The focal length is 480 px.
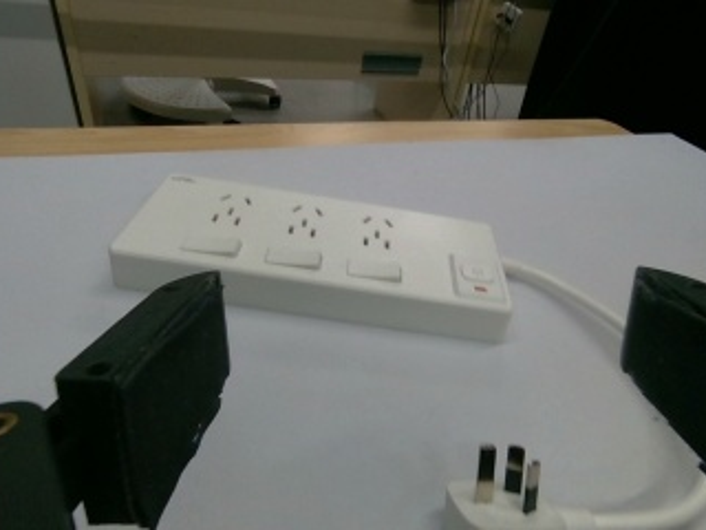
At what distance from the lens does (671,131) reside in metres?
1.171

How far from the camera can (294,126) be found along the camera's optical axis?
50.7 cm

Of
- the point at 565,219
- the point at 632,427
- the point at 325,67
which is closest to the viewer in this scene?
the point at 632,427

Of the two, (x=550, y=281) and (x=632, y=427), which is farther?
(x=550, y=281)

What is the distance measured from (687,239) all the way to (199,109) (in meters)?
1.650

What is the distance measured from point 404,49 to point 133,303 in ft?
4.895

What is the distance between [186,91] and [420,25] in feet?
2.818

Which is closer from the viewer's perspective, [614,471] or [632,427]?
[614,471]

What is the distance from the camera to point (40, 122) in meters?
1.241

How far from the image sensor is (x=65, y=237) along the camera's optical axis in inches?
11.24

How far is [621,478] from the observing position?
209 millimetres

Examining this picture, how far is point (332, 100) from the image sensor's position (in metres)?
2.261

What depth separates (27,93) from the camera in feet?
3.906

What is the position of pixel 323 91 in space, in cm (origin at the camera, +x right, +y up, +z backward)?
(-14.3, 84.1, -233.1)

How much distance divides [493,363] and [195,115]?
171.7 centimetres

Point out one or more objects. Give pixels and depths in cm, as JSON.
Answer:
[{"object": "plug", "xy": [506, 491], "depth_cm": 17.5}, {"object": "power strip", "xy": [314, 259], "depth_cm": 25.9}]

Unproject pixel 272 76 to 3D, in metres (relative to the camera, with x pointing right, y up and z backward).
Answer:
(-0.240, 0.566, -1.444)

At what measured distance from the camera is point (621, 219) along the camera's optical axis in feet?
1.328
